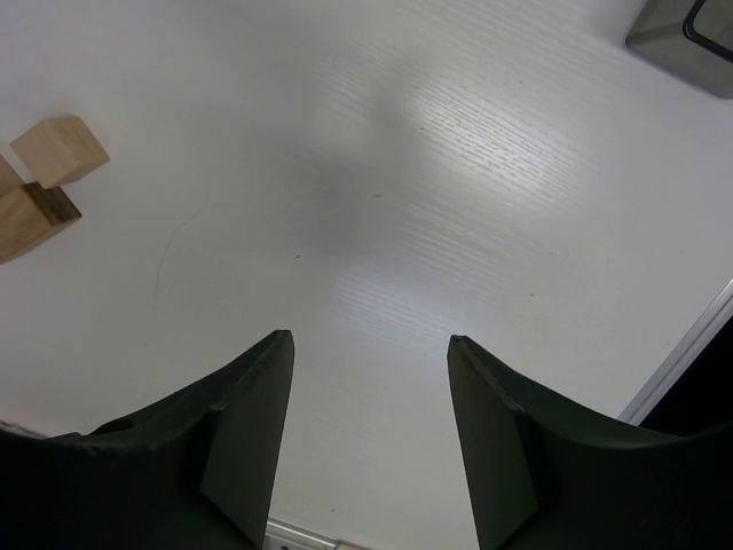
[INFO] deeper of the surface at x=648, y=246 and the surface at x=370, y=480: surface at x=370, y=480
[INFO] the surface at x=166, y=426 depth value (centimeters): 7.5
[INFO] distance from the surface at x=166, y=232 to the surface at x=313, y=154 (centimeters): 11.3
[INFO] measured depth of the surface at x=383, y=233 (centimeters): 29.6
